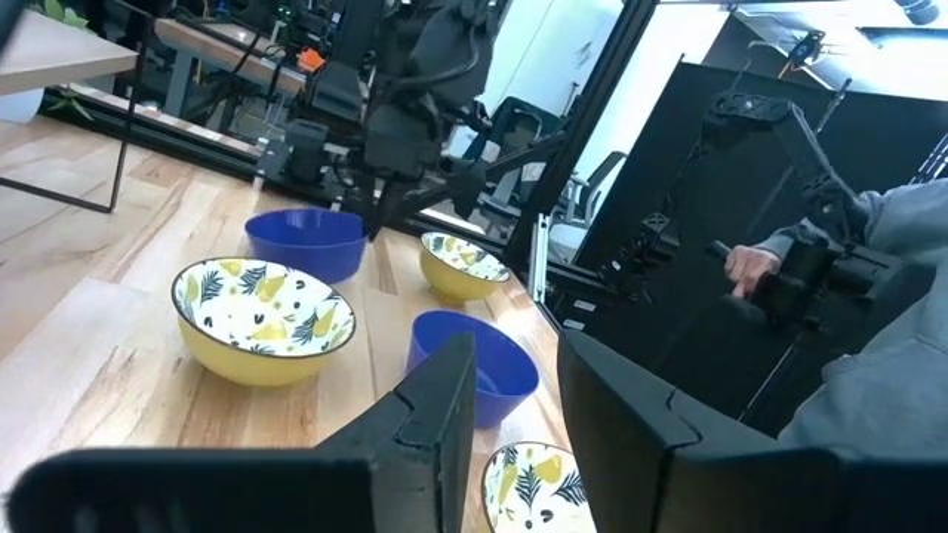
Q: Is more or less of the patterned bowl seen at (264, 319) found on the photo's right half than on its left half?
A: Less
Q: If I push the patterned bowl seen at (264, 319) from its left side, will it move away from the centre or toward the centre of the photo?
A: Toward the centre
